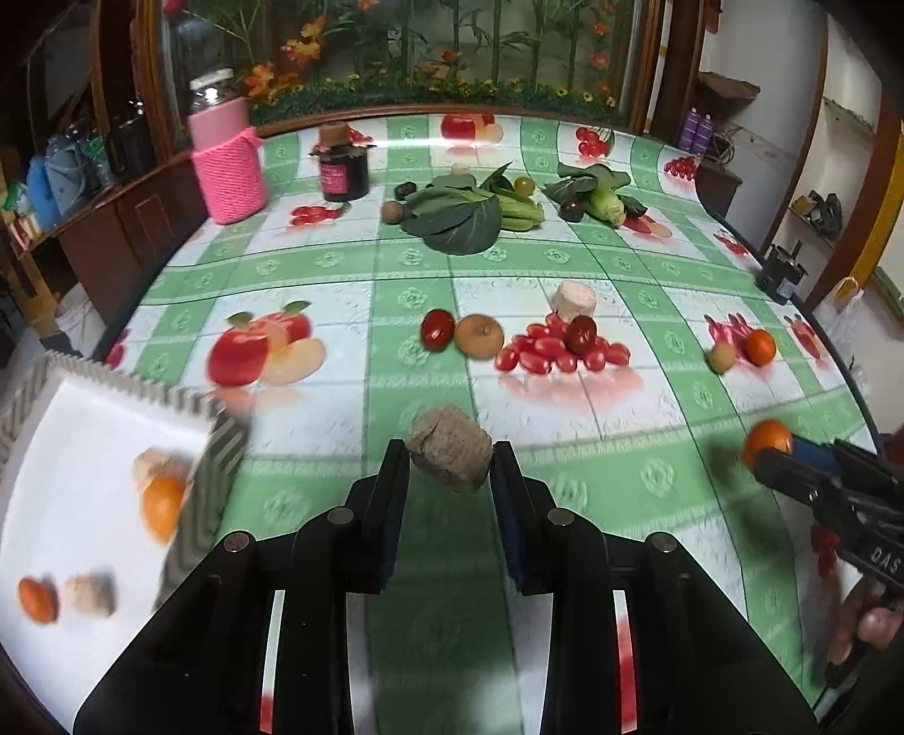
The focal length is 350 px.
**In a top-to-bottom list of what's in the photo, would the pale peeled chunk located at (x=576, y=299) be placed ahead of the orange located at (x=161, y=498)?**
yes

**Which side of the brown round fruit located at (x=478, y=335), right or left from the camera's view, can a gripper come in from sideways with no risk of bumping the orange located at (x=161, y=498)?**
right

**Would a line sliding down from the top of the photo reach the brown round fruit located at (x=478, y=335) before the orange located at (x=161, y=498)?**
yes

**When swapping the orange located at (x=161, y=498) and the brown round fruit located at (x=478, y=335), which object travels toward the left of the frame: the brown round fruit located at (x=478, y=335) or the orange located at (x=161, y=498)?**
the brown round fruit

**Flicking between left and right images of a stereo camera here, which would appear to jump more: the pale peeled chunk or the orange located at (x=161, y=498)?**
the orange

